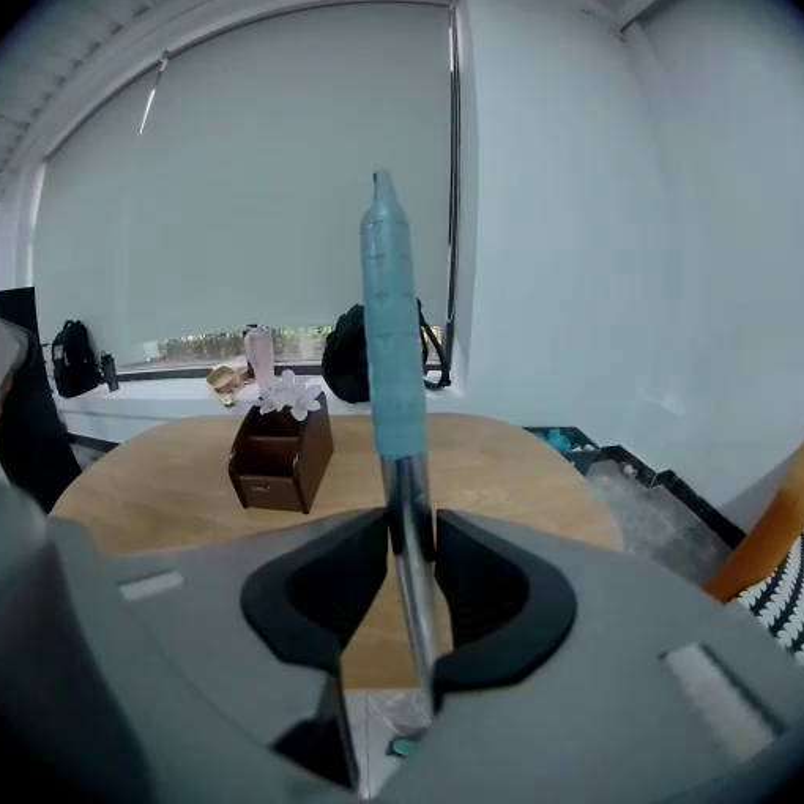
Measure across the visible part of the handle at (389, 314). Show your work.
Actual size ≈ 2.1 cm
Endpoints: (364, 316), (417, 312)
Size in pixels = sqrt((417 - 364)^2 + (316 - 312)^2) = 53 px
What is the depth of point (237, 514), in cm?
26.6
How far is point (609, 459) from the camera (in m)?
1.055
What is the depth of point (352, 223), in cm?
79.3
